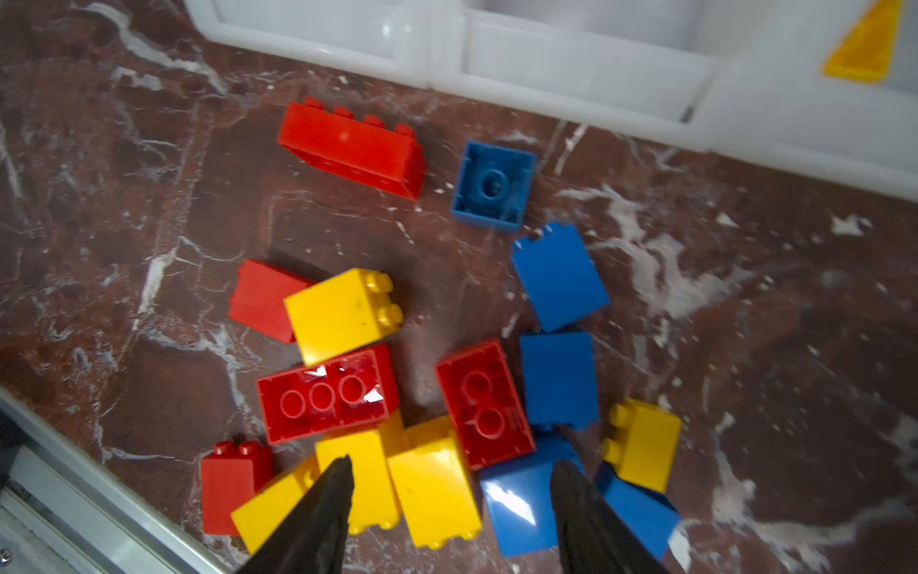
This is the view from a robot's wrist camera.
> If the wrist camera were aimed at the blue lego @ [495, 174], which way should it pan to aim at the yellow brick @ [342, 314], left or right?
left
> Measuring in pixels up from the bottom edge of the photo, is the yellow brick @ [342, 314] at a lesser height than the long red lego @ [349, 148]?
yes
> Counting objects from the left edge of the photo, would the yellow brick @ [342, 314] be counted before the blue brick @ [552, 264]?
yes
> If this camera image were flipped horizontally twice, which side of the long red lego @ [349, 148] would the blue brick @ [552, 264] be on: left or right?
right
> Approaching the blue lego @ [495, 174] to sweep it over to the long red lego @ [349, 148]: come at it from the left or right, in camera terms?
right
